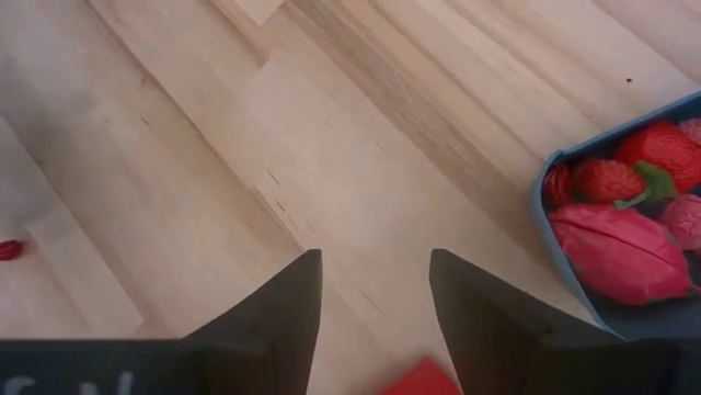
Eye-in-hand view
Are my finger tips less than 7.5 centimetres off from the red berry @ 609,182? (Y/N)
N

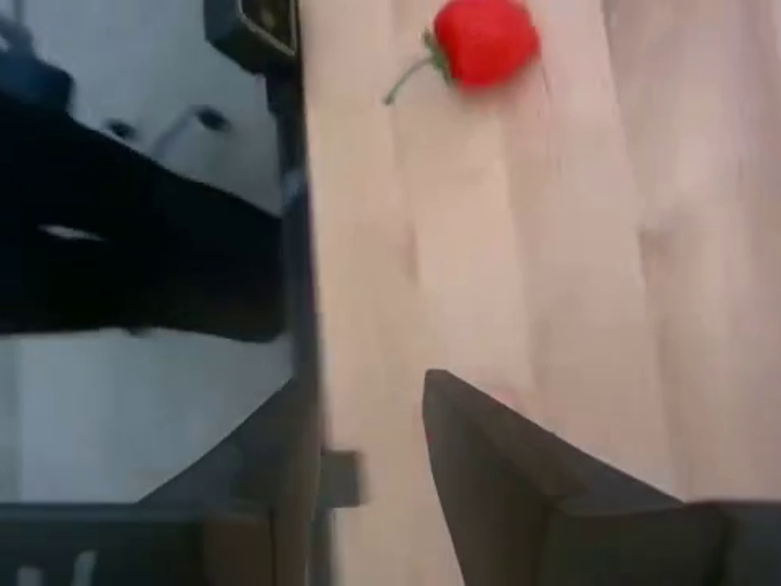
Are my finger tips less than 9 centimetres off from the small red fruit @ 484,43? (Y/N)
N

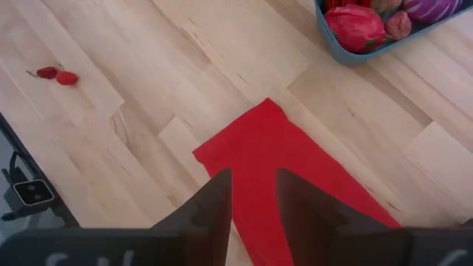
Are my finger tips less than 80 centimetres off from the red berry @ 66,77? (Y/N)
Y

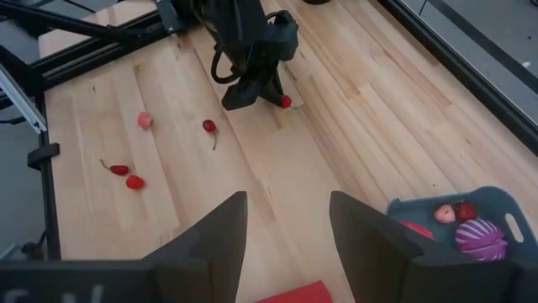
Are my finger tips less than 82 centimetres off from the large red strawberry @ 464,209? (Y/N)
Y

